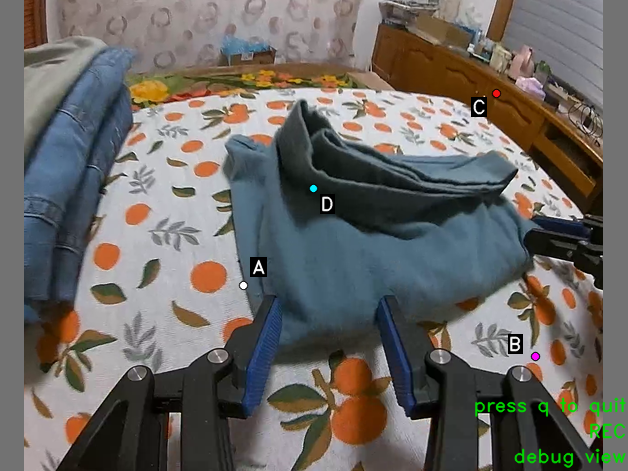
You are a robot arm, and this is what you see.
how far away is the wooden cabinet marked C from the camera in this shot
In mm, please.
1045 millimetres

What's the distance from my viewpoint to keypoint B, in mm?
128 millimetres

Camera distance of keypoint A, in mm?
146 millimetres

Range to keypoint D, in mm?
152 millimetres

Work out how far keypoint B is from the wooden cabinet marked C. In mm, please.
1424 millimetres

